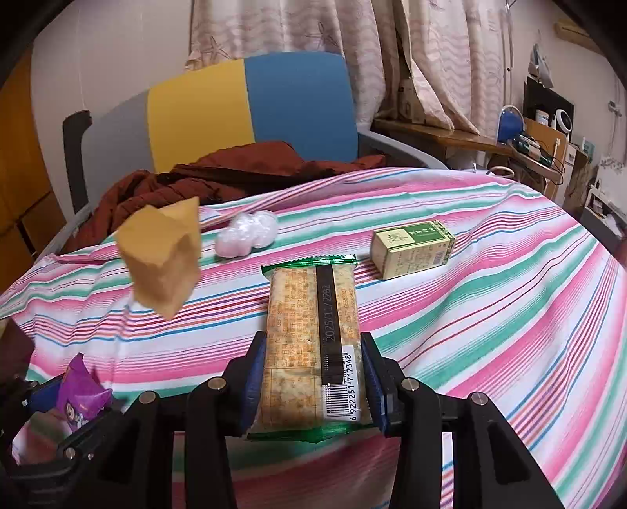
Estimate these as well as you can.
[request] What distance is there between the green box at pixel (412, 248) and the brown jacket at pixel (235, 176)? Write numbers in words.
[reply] Thirty-three centimetres.
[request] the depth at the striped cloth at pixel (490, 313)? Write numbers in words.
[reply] Fifteen centimetres.
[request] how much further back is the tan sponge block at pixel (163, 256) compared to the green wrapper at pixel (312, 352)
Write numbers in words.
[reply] Three centimetres.
